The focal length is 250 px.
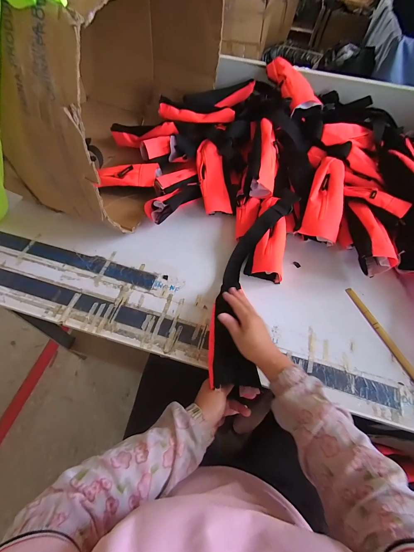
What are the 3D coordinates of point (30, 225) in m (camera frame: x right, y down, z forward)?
(-0.456, -0.129, 0.658)

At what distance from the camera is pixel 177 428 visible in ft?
1.26

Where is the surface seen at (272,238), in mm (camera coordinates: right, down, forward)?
(151, -88, 589)

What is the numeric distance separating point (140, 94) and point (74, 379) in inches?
47.22

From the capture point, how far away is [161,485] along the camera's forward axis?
353 mm

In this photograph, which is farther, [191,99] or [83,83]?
[83,83]

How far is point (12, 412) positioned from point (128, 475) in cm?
108.6

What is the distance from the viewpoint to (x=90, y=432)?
1.06 m

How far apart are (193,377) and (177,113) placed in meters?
0.70

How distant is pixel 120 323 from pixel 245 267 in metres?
0.31

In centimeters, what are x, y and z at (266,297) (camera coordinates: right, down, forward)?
(13.5, 4.9, 58.2)

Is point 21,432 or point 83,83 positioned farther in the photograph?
point 21,432

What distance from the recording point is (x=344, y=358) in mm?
529

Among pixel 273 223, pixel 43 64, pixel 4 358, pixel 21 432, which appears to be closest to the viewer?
pixel 43 64

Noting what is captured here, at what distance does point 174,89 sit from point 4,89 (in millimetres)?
633

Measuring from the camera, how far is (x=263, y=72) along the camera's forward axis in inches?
30.82

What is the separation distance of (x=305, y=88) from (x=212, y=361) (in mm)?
734

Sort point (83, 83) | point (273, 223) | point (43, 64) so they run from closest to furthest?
1. point (43, 64)
2. point (273, 223)
3. point (83, 83)

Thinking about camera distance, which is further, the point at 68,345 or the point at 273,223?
the point at 68,345

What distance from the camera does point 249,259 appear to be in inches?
23.97

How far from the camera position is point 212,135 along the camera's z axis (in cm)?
71.9

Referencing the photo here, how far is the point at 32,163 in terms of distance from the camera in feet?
1.63

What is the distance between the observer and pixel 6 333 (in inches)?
47.66
